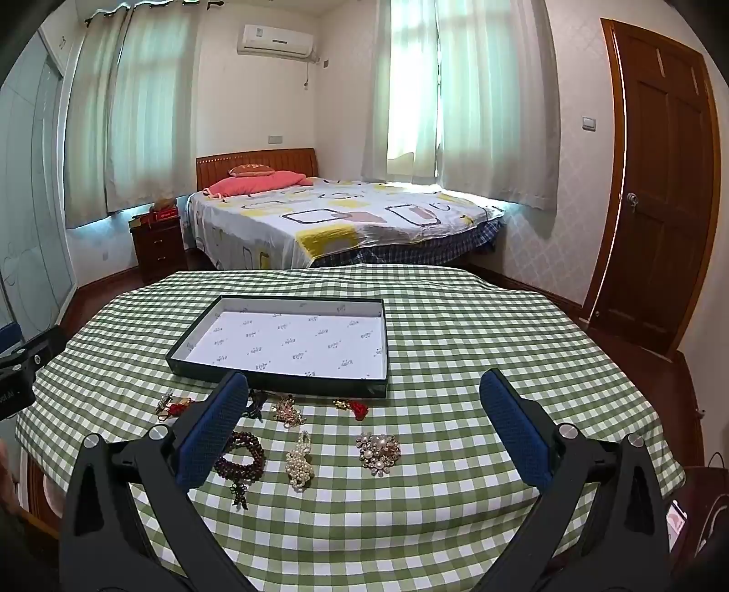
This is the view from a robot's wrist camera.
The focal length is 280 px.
How do point (351, 85) and point (235, 398) compare, which is closer to the camera? Point (235, 398)
Report the depth value at point (402, 276). Measure in cm. 74 cm
Please give distance of point (351, 85) from point (452, 354). Measure in cm. 282 cm
